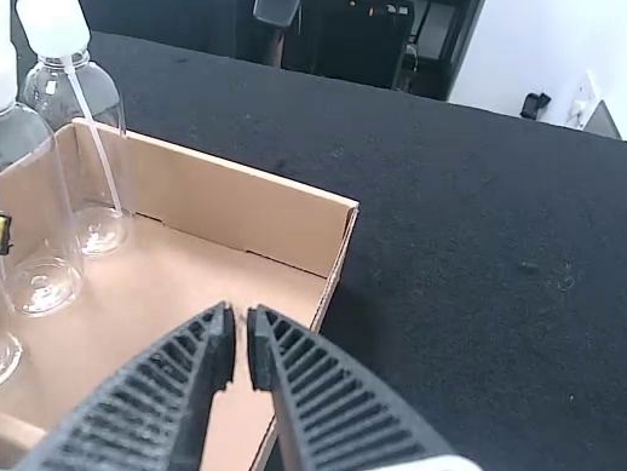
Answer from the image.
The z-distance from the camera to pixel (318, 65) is 164.5 centimetres.
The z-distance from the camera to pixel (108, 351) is 23.4 centimetres.
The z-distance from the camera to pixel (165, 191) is 27.7 centimetres.
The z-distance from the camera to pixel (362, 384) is 10.4 centimetres.
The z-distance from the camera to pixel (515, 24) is 158.0 centimetres.
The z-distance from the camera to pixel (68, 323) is 24.1 centimetres.
